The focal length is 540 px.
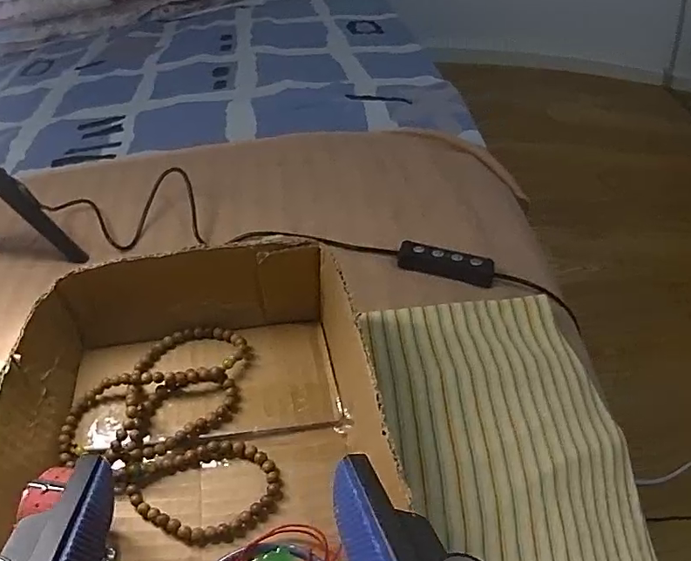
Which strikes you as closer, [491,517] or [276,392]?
[491,517]

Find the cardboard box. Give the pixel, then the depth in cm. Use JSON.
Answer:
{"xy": [348, 359], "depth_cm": 27.1}

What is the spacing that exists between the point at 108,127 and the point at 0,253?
25.1cm

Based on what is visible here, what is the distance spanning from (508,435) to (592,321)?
631 millimetres

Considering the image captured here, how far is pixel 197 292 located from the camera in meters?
0.306

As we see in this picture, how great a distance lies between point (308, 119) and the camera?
1.889 ft

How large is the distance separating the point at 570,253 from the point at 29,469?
0.935m

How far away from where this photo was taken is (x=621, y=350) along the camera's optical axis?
780 millimetres

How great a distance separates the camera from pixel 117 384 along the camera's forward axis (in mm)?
278

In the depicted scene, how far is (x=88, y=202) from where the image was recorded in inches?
16.78

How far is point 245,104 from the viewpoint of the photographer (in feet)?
2.009

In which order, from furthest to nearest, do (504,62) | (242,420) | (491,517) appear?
(504,62) → (242,420) → (491,517)

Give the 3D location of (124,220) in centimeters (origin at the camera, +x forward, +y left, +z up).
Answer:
(42.6, 18.5, 5.3)

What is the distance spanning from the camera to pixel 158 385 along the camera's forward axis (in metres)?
0.288

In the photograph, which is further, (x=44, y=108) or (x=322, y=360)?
(x=44, y=108)

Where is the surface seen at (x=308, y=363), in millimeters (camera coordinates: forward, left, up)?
(308, 21, -48)

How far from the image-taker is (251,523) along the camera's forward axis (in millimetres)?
238

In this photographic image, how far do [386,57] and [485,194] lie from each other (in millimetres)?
378
